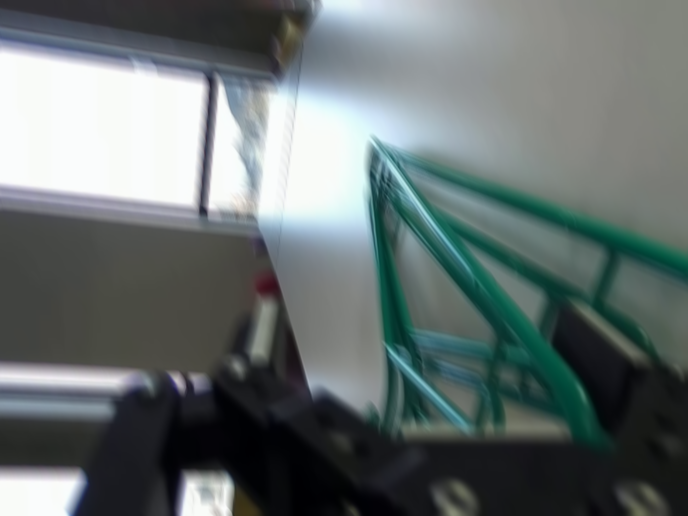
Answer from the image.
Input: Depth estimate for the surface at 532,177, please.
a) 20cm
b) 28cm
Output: b)
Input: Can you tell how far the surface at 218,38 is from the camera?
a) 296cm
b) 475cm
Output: a)
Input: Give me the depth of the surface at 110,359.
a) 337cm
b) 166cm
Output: a)
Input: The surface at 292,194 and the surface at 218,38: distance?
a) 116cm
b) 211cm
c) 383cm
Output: b)
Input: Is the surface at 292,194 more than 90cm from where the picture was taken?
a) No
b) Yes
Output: b)
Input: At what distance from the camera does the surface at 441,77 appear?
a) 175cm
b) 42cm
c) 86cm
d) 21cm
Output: b)
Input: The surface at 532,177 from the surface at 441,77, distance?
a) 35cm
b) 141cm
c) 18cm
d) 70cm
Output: c)
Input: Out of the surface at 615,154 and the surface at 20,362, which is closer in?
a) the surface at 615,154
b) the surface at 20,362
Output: a)
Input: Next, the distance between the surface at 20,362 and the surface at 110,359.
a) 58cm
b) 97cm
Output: a)
